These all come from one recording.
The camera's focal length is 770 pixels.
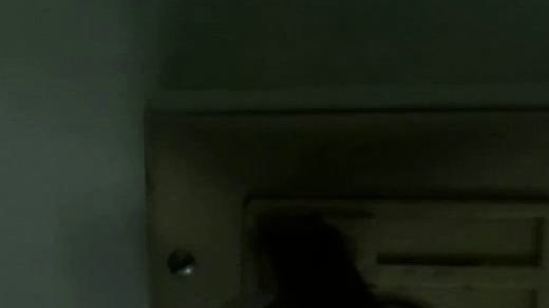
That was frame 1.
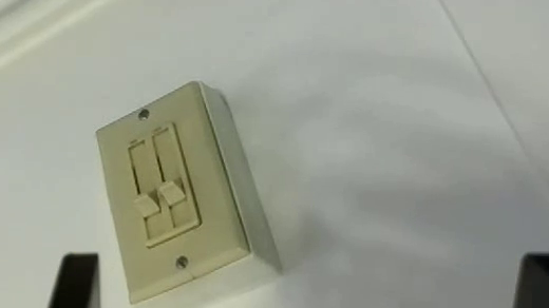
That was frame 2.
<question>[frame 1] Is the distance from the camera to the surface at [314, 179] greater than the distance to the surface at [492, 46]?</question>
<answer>No.</answer>
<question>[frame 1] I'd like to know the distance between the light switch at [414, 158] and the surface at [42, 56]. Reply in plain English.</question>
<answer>Straight-line distance, the light switch at [414, 158] to the surface at [42, 56]: 0.104 m.</answer>
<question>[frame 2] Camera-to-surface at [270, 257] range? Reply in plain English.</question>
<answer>The depth of the surface at [270, 257] is 0.411 m.</answer>
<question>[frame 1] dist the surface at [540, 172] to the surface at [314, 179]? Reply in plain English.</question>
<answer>Measured in 3D, the distance from the surface at [540, 172] to the surface at [314, 179] is 0.047 m.</answer>
